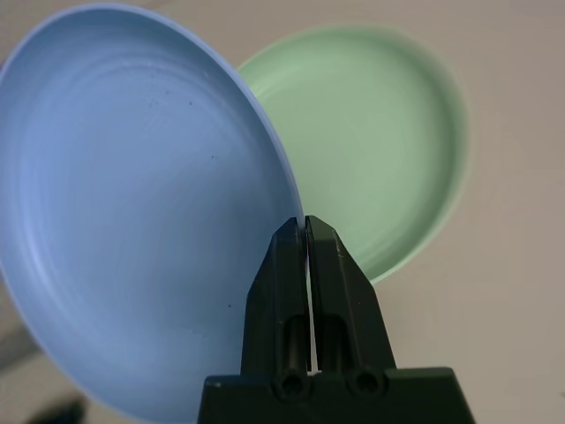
Prompt: How far does the camera sit from the light-green plate near (388, 141)? Roughly is fine.
Response: 23 centimetres

Prompt: For this image, determine the depth of the surface at (478, 272). Roughly is fine.
Response: 19 centimetres

Prompt: Guess how far the surface at (363, 321) is from the lens. Roughly is fine.
Response: 8 centimetres

Prompt: As seen in the photo, which lies farther from the camera: the surface at (288, 25) or the surface at (438, 172)?
Response: the surface at (288, 25)

Prompt: I want the one farther from the camera, the surface at (479, 216) or the surface at (36, 408).
Response: the surface at (36, 408)

Prompt: What's the distance from my viewpoint to the surface at (482, 158)? Roughly is fine.
Response: 21 centimetres

